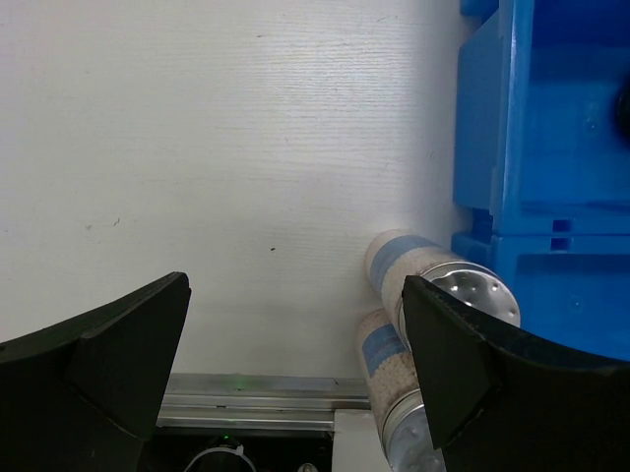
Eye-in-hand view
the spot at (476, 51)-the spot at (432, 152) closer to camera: The spot at (476, 51).
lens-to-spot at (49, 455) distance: 7.5 centimetres.
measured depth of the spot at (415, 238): 28.8 centimetres.
